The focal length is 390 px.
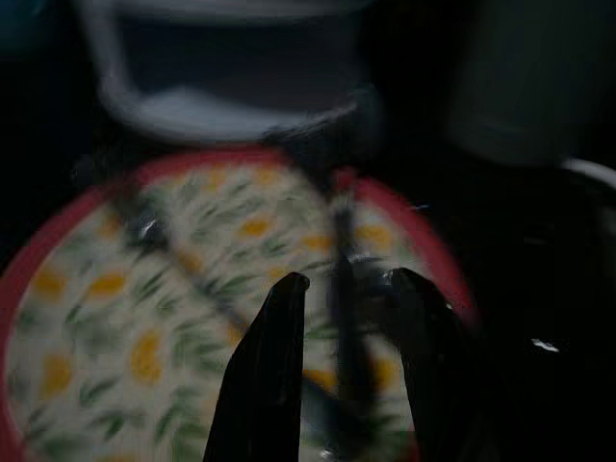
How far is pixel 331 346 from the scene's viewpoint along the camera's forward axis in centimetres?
16.5

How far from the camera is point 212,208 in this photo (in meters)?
0.239

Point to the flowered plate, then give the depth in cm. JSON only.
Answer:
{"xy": [144, 317], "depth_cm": 18.7}

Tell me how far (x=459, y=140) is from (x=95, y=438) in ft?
1.007

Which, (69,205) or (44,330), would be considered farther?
(69,205)

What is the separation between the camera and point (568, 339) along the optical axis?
200 millimetres

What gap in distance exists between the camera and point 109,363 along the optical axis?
6.66 inches

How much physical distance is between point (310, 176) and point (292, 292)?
0.564ft

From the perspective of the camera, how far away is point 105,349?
174 millimetres

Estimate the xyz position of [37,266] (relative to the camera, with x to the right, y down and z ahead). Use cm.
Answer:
(-14.1, 1.9, 20.0)

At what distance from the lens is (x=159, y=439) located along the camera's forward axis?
149mm

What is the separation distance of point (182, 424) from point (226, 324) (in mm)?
47

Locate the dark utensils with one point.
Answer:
(343,288)

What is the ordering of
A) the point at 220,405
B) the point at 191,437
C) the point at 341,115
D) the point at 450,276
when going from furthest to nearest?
the point at 341,115
the point at 450,276
the point at 191,437
the point at 220,405

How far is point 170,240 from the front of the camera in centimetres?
22.1

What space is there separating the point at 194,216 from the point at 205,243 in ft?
0.075

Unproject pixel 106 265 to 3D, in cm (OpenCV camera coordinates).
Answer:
(-10.8, 1.9, 20.5)

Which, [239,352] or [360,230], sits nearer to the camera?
[239,352]

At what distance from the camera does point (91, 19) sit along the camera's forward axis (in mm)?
277
